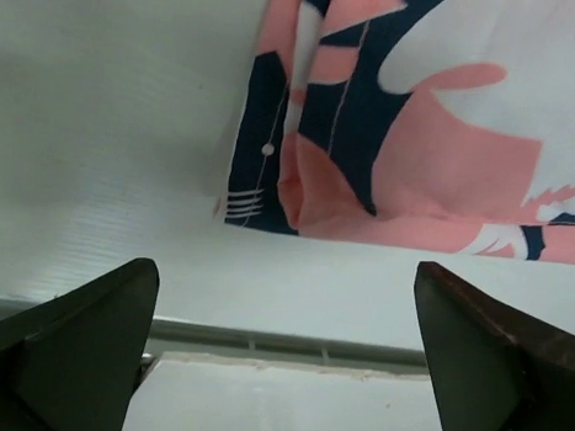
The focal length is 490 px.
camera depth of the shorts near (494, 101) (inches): 6
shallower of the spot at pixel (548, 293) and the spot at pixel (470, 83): spot at pixel (470, 83)
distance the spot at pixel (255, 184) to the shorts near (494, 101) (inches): 3
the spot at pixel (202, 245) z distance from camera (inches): 8
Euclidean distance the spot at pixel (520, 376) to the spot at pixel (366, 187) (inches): 4
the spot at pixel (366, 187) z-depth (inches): 7
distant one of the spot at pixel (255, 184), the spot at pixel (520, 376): spot at pixel (255, 184)
